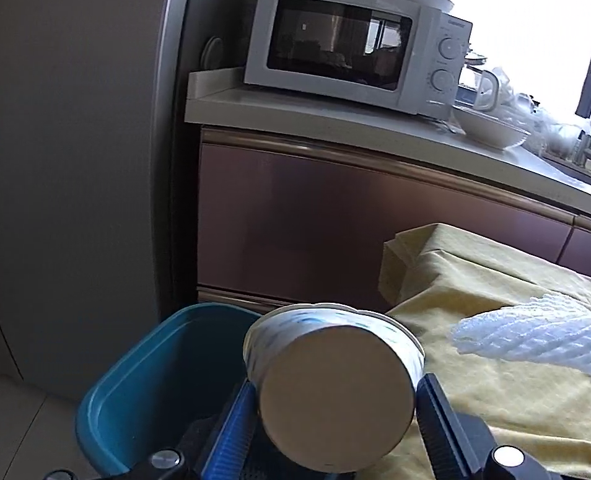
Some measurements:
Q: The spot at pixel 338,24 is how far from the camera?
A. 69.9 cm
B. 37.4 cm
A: A. 69.9 cm
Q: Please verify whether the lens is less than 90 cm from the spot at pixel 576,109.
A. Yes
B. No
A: B. No
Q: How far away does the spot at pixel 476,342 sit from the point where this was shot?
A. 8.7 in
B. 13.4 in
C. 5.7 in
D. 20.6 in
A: C. 5.7 in
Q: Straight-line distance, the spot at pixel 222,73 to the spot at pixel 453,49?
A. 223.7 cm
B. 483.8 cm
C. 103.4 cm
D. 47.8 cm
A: D. 47.8 cm
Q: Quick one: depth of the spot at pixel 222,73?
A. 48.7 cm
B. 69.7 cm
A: B. 69.7 cm
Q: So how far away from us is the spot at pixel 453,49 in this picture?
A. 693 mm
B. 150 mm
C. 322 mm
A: A. 693 mm
